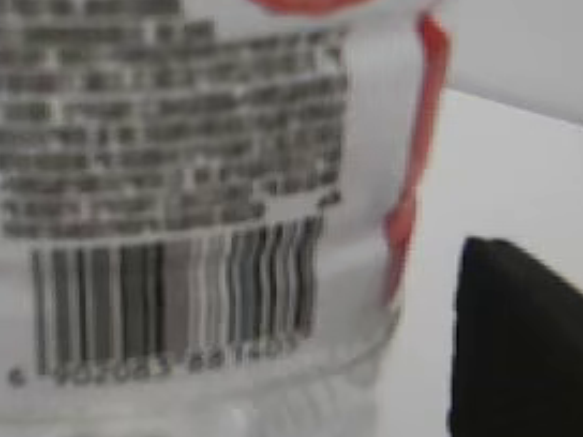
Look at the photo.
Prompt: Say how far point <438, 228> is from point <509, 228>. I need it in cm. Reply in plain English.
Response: The direct distance between point <438, 228> and point <509, 228> works out to 1.9 centimetres.

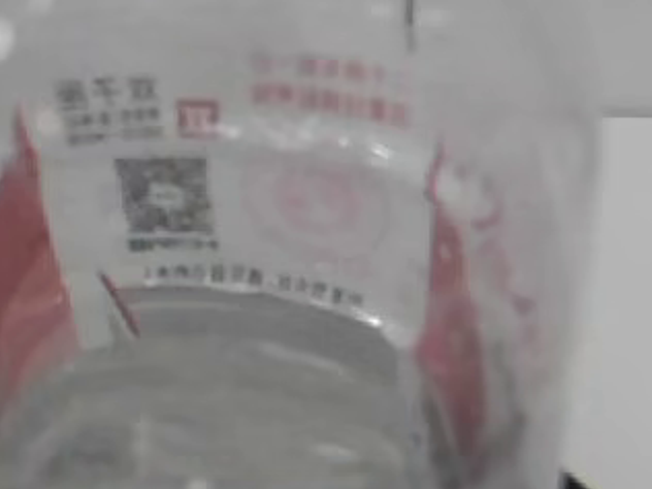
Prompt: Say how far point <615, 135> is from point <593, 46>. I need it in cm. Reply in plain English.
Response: The direct distance between point <615, 135> and point <593, 46> works out to 3.3 centimetres.

